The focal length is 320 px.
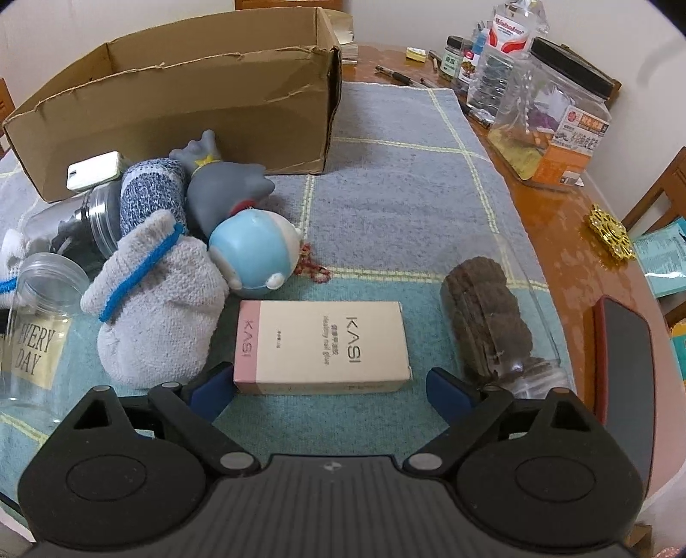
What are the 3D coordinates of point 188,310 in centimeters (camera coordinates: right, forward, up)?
(-6.0, 12.5, -0.7)

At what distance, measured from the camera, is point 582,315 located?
0.191m

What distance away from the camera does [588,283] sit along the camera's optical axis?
20.9cm

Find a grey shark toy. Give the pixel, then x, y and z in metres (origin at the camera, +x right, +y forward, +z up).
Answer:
[223, 185], at (-0.064, 0.174, 0.065)

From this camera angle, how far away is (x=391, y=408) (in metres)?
0.151

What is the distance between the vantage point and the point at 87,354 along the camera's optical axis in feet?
0.495

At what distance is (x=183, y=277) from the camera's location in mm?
121

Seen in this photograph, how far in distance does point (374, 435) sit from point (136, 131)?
0.812ft

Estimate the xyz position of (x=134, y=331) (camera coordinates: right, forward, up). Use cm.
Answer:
(-8.6, 12.0, -1.6)

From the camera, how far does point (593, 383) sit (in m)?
0.162

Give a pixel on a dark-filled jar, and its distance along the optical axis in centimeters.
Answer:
(73,223), 14.7 centimeters

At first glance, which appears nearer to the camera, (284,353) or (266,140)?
(284,353)

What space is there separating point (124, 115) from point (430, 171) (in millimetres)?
247

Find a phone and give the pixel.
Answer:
[626, 365]

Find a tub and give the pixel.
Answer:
(553, 125)

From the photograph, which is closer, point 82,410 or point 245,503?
point 245,503

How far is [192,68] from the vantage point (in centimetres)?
14.5

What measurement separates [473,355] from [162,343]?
142 mm

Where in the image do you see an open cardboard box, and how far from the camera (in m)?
(180, 103), 0.165 m

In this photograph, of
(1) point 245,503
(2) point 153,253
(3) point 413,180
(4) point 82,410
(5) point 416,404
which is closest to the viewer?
(1) point 245,503

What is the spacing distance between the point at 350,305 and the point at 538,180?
26.5 cm

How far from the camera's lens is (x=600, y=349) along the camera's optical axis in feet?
0.551

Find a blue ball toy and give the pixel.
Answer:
[253,249]
